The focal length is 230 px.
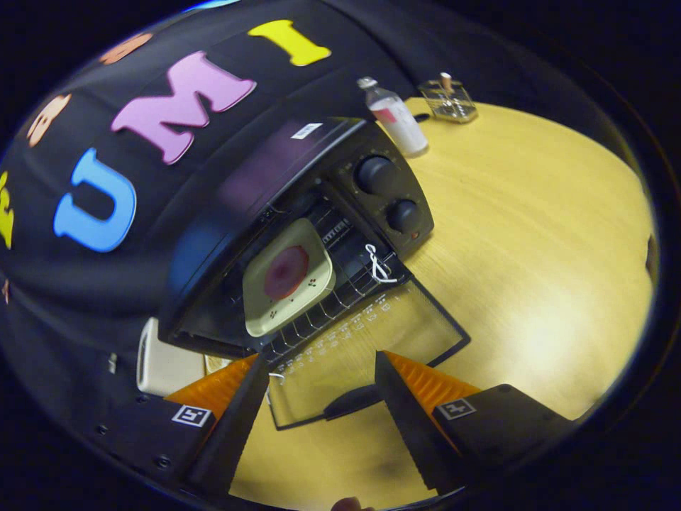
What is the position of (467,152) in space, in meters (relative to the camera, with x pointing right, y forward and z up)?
(0.231, 0.329, 0.208)

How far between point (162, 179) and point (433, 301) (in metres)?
0.682

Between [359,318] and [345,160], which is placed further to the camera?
[359,318]

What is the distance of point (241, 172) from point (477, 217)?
31.4 cm

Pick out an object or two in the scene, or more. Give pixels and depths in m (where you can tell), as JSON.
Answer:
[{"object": "wooden bench", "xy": [529, 248]}, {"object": "pale square plate", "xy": [288, 277], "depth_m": 0.276}, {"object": "small bottle", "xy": [395, 117], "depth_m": 0.313}, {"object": "toaster oven", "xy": [281, 213], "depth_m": 0.167}, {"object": "dark handle", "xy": [352, 401], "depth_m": 0.220}, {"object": "wire rack", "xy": [338, 284]}]

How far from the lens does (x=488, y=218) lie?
0.260 meters

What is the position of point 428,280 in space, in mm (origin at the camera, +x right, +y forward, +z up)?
(109, 273, -35)

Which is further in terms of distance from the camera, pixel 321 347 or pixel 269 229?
pixel 321 347

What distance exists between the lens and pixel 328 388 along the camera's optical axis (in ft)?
0.807

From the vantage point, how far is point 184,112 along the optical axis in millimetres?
380

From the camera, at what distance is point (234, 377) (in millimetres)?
99

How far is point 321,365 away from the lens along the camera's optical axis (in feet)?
0.892

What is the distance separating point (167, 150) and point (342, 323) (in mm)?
630

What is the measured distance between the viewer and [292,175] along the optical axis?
0.159 meters

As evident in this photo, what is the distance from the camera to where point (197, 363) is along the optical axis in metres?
0.383

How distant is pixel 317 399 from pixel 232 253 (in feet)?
0.762

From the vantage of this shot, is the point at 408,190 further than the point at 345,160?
Yes

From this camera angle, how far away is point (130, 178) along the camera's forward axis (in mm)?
395
